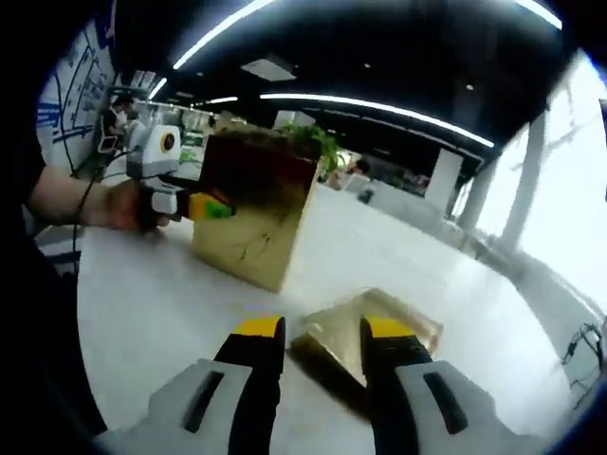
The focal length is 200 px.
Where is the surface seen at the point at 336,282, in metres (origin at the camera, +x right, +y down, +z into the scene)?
(0.024, 0.082, 0.293)

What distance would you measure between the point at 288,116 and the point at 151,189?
592.0 cm

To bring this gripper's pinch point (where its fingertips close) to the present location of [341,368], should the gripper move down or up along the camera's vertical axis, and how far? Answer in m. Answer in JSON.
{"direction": "down", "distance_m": 0.058}

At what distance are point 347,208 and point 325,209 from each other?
7.76 inches

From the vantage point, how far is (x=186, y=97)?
13.549ft

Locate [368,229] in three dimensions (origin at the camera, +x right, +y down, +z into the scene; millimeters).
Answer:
(156, 8, 637)

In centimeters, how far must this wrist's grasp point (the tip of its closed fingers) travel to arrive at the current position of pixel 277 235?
10.6

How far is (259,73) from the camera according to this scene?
329.0cm

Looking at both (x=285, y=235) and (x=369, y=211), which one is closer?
(x=285, y=235)

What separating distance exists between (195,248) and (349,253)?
0.292m

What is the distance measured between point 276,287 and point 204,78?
6325mm

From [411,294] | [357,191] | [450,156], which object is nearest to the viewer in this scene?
[411,294]

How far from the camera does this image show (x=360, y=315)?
20.3 centimetres

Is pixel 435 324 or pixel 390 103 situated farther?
pixel 390 103

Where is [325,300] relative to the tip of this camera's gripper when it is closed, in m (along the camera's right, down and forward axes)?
(-0.004, 0.037, 0.117)

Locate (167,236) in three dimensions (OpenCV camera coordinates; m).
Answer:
(-0.222, 0.013, 0.232)

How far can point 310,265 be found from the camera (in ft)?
1.030

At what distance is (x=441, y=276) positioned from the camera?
45.5 cm

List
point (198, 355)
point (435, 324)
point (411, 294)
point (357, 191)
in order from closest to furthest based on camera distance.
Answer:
point (198, 355), point (435, 324), point (411, 294), point (357, 191)

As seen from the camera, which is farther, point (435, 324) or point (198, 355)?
point (435, 324)

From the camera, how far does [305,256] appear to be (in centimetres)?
33.7

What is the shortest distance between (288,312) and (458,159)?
5.821 meters

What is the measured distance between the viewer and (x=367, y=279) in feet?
1.080

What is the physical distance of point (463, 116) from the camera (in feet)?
8.508

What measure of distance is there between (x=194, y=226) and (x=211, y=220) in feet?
0.103

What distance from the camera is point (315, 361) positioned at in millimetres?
151

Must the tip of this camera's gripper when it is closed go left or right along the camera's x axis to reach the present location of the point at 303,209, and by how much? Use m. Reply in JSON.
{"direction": "left", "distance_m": 0.027}
